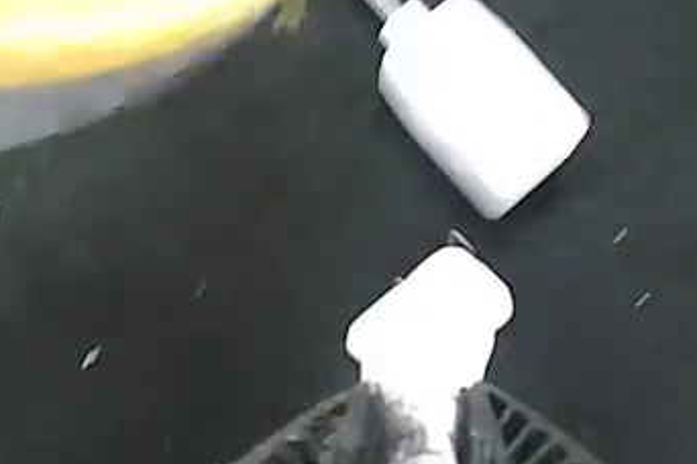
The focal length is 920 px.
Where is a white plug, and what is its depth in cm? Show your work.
Pixel: (463, 82)
Edges: (397, 8), (545, 176)
Span in pixels = √((545 - 397)² + (176 - 8)²) = 224 px
Actual span ≈ 6.1 cm
Depth = focal length × actual span / span in pixels = 920 × 6.1 / 224 = 25.1 cm
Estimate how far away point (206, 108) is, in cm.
23.7
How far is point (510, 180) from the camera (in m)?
0.232
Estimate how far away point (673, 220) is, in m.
0.259
